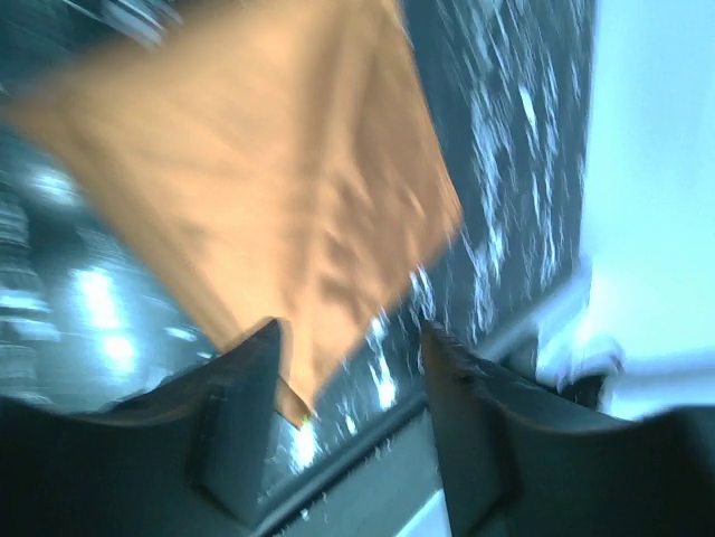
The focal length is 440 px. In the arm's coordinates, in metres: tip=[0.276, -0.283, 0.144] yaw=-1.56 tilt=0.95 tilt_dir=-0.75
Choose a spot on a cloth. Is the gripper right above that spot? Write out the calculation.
Cloth: pixel (259, 153)
Going straight down, the gripper lands at: (187, 265)
Offset right in the picture ~ 0.049 m
Offset up in the picture ~ 0.061 m
Picture right, in the arm's axes = (cos(yaw), sin(yaw)) = (cos(-1.56), sin(-1.56)) = (0.011, -1.000)
Picture up, in the arm's axes = (-sin(yaw), cos(yaw)) = (1.000, 0.011)
Move = offset right * picture right + offset up * picture up = 0.049 * (0.011, -1.000) + 0.061 * (1.000, 0.011) = (0.062, -0.048) m
Target = tip + move = (0.276, -0.283) + (0.062, -0.048) = (0.338, -0.331) m
Distance to move = sqrt(0.062**2 + (-0.048)**2) = 0.078 m
Lined up (within 0.02 m)? 0.078 >= 0.02, so no
